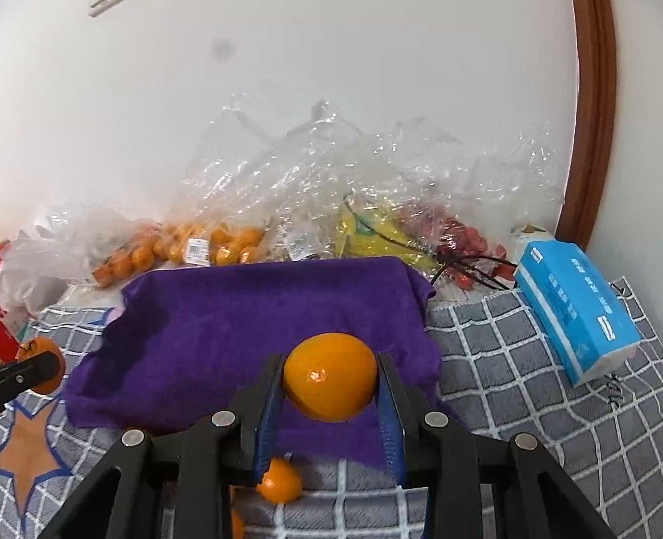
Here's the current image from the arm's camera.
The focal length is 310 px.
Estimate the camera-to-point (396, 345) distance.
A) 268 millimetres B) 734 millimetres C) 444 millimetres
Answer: A
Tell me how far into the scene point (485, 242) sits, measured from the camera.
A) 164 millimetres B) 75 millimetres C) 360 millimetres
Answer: C
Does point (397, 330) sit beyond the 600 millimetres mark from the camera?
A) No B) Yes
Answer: A
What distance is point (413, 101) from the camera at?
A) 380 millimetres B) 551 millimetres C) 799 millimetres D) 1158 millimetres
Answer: A
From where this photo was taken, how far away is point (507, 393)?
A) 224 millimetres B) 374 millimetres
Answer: A
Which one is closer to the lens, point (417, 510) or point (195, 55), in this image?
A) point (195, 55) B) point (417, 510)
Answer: B
